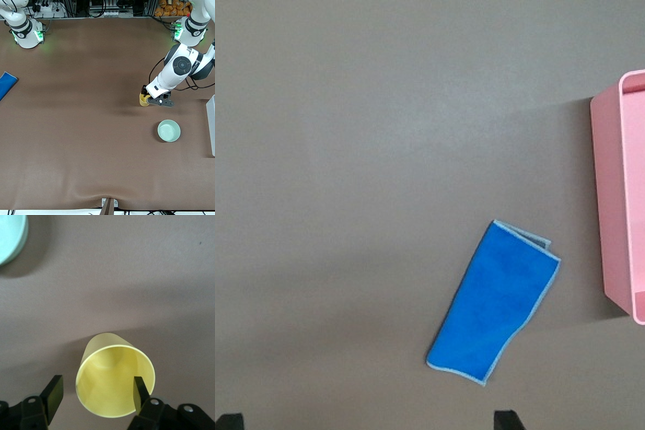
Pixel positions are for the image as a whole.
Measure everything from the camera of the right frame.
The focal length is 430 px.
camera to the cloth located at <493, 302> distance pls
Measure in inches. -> Seen from the camera, the cloth located at <493, 302> lies at a depth of 25.6 inches.
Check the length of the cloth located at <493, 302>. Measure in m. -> In the real world, the longest dimension of the cloth located at <493, 302> is about 0.246 metres.
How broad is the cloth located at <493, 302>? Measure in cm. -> Edge to edge, the cloth located at <493, 302> spans 12.0 centimetres.
